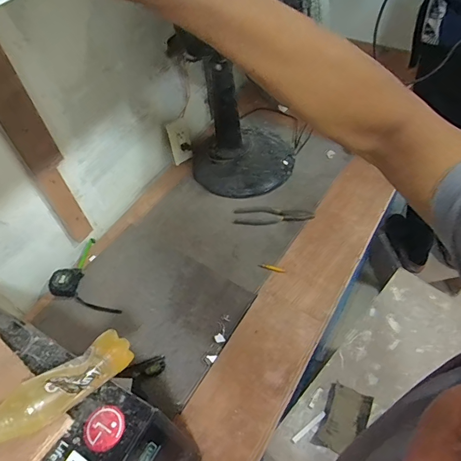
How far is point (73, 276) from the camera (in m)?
0.921
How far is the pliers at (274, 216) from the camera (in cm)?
102.8
